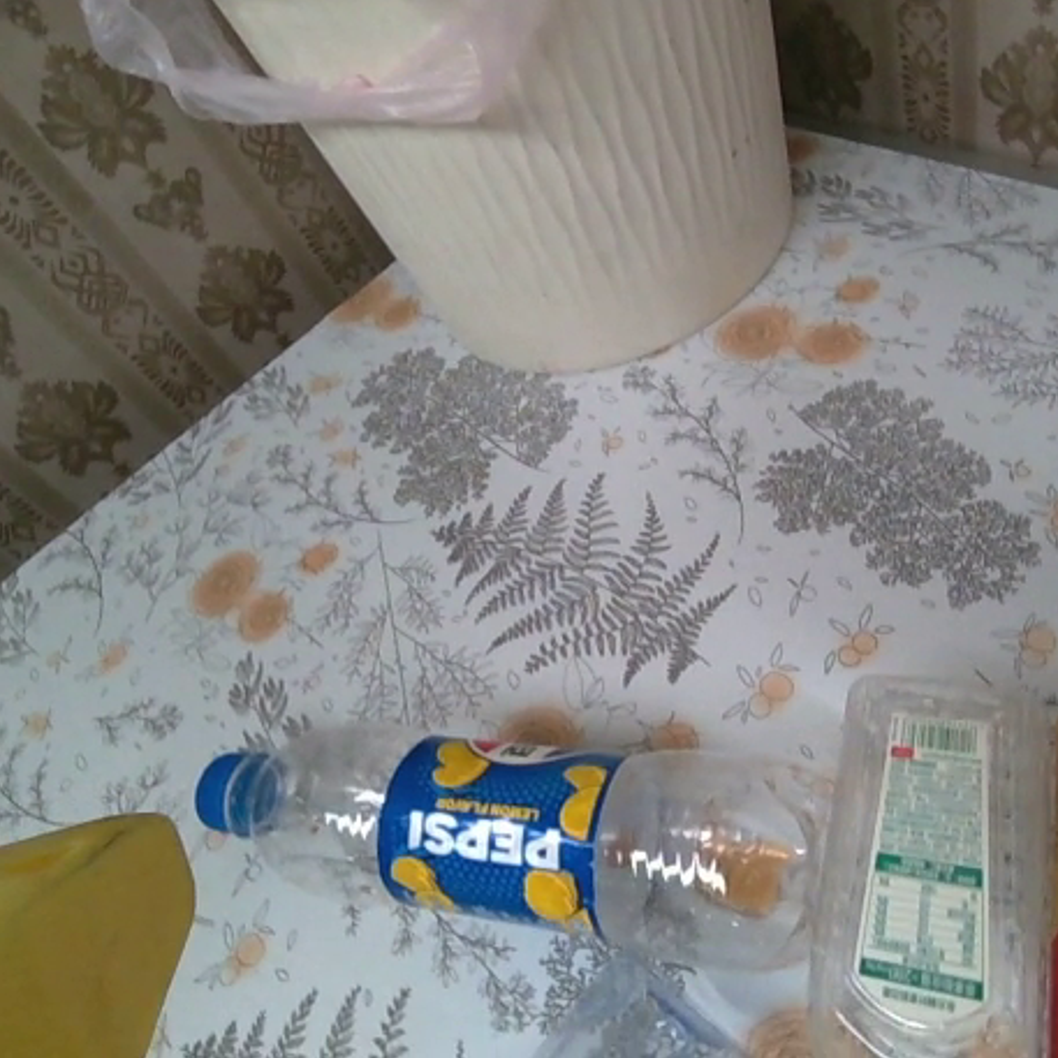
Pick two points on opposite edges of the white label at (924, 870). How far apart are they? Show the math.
True size ≈ 2.8 cm
Edges: (871, 870), (985, 870)
Size in pixels = 985 − 871 = 114 px
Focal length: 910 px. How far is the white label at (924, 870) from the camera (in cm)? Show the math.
Distance from the camera = focal length × true size ÷ size in pixels = 910 × 2.8 ÷ 114 = 22.4 cm
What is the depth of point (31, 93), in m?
0.493
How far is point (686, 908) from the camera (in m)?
0.261
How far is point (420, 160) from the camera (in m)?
0.371
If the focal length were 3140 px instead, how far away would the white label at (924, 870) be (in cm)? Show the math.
Distance from the camera = focal length × true size ÷ size in pixels = 3140 × 2.8 ÷ 114 = 77.1 cm
